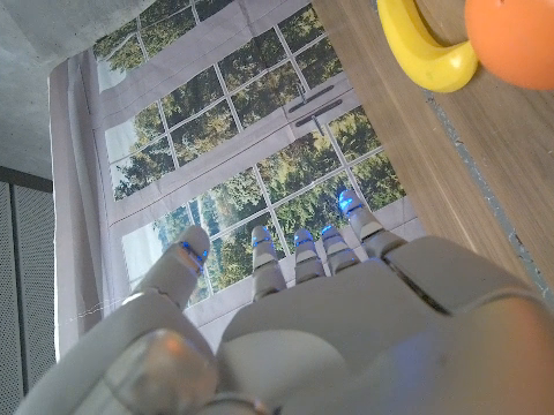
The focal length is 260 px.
Looking at this photo, what's the depth of the banana? Round it. Don't use digits. -> twenty-four centimetres
